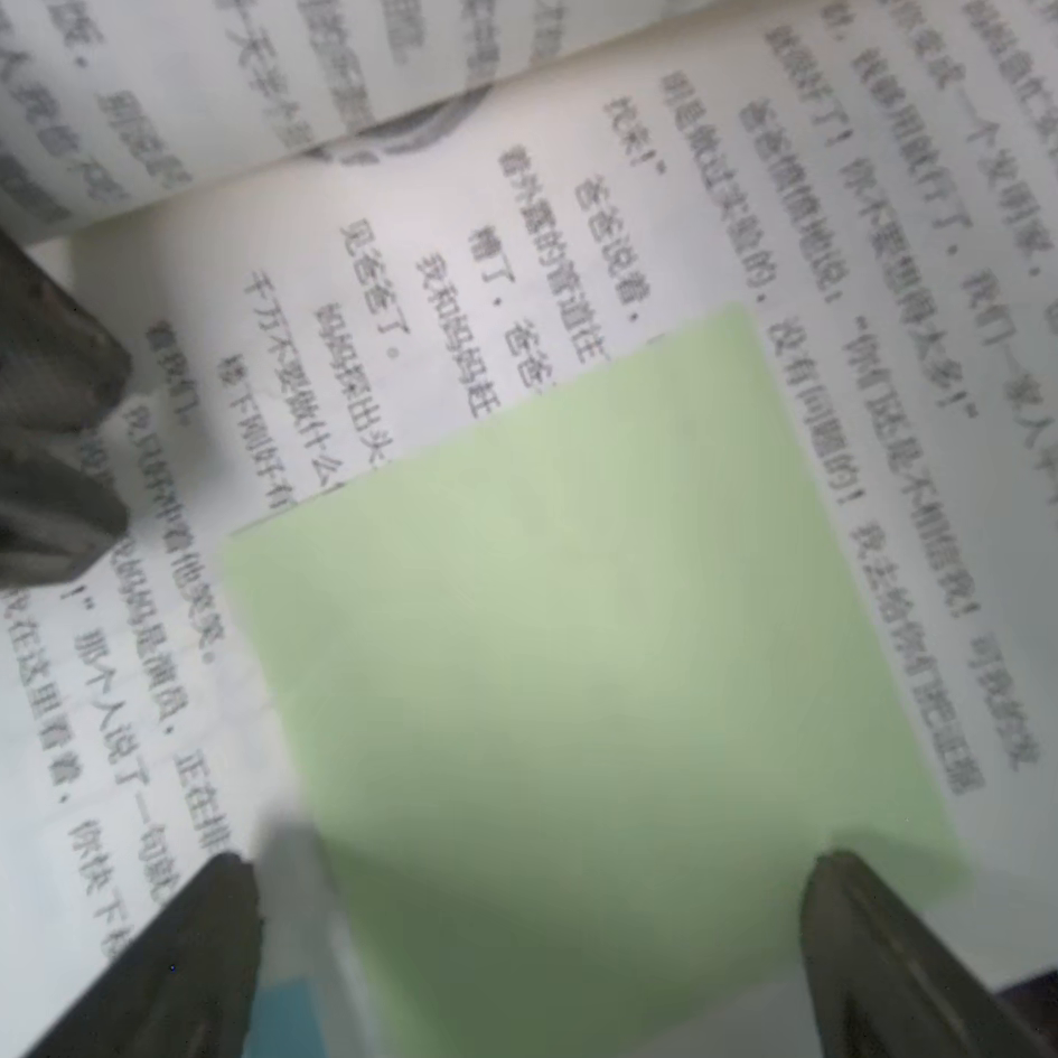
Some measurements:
**Question:** Does the green sticky note come in narrower than 6 cm?
[1] Yes
[2] No
**Answer:** 2

**Question:** If the robot picked up the green sticky note and carried it over to the book, would it move up or down in the image?
[1] up
[2] down
**Answer:** 1

**Question:** Find the book in the image. Is the green sticky note to the right or left of it?
[1] left
[2] right
**Answer:** 1

